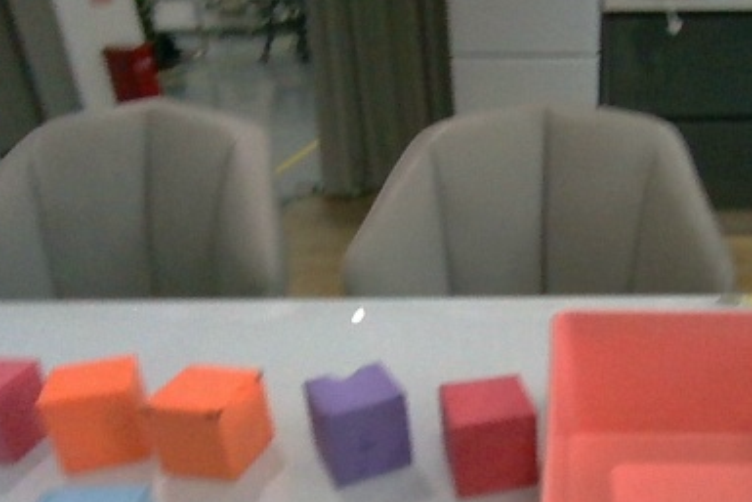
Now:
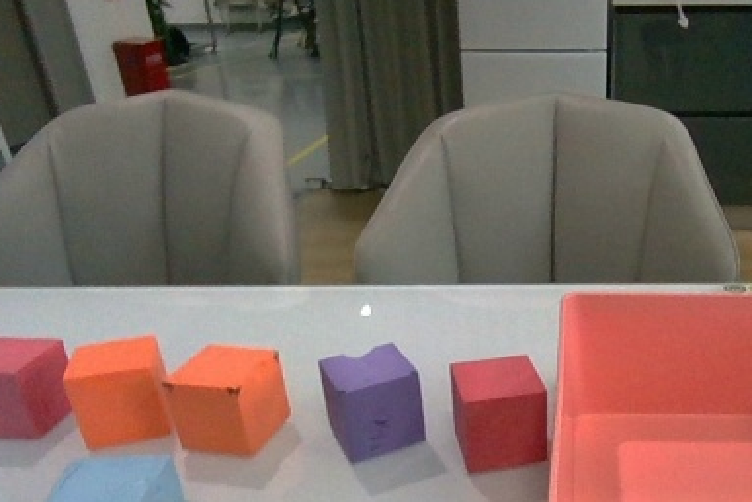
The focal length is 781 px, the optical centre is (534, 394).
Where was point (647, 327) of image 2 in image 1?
[640, 345]
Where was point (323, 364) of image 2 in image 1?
[308, 385]
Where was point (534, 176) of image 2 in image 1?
[524, 186]
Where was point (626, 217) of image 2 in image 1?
[618, 227]
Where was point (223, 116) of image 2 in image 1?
[208, 125]
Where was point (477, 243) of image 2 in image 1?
[467, 252]
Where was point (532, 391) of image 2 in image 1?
[521, 414]
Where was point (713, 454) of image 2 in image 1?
[709, 475]
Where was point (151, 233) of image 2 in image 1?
[135, 245]
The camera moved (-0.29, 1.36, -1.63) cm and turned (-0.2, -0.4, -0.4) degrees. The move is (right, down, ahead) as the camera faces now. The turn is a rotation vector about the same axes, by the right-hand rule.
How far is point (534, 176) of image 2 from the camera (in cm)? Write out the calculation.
In image 1: (524, 186)
Lens distortion: small
With the camera's turn undone = (524, 186) rotated by (0.2, 0.4, 0.4) degrees = (531, 183)
Shift in y = 183 − 176 = 7 px, too small to triangulate
Depth by eye ≈ 102.9 cm
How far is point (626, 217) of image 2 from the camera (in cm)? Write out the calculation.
In image 1: (618, 227)
Lens distortion: small
With the camera's turn undone = (618, 227) rotated by (0.2, 0.4, 0.4) degrees = (625, 225)
Shift in y = 225 − 217 = 8 px, too small to triangulate
Depth by eye ≈ 101.6 cm
